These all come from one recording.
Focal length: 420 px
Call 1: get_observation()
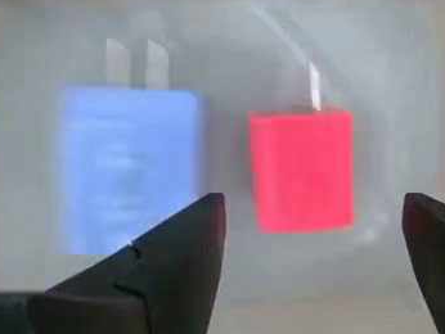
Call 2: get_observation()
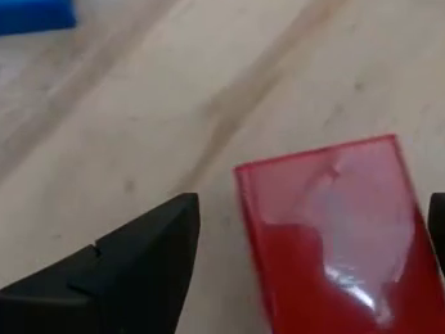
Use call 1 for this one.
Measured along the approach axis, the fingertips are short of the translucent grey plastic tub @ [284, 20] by 7.7 cm.
